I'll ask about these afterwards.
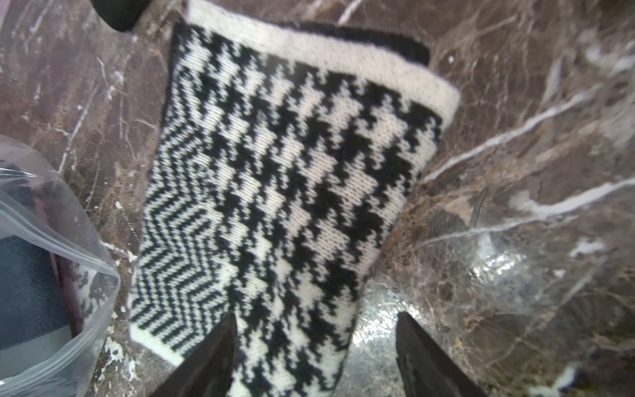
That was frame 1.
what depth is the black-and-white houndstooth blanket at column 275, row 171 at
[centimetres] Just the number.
12.4
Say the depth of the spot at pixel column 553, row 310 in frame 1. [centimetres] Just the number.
11.5
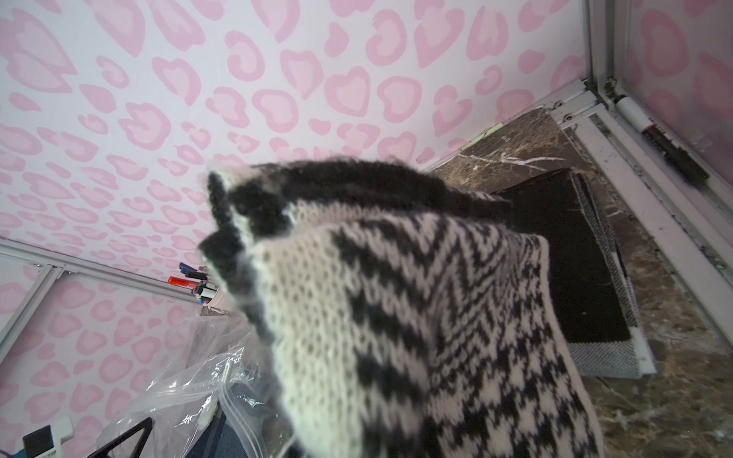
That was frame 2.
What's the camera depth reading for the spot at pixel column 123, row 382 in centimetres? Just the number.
73.9
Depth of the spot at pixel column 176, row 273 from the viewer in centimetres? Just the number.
83.3
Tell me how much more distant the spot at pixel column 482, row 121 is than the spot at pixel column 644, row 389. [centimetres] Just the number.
21.7
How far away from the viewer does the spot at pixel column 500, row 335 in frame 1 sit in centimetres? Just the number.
12.4
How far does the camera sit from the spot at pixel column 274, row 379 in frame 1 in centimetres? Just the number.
12.5
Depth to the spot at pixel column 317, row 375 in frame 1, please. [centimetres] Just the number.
11.6
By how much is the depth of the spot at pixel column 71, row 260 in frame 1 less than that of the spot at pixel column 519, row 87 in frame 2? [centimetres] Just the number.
9.8
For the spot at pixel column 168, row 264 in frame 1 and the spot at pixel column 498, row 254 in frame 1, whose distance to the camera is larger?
spot at pixel column 168, row 264 in frame 1
